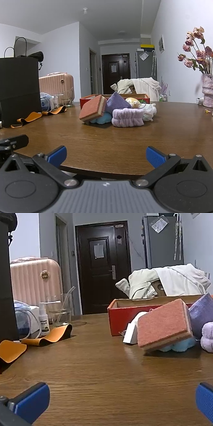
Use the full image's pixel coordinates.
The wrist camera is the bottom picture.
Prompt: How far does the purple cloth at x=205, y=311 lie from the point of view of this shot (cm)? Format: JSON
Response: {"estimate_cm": 41.4}

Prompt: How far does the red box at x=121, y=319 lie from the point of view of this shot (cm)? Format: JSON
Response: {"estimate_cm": 56.9}

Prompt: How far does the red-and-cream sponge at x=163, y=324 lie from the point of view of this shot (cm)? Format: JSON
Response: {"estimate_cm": 40.9}

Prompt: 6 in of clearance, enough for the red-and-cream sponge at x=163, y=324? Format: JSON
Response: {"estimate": true}

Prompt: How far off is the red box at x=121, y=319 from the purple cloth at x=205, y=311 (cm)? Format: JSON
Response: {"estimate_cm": 22.3}

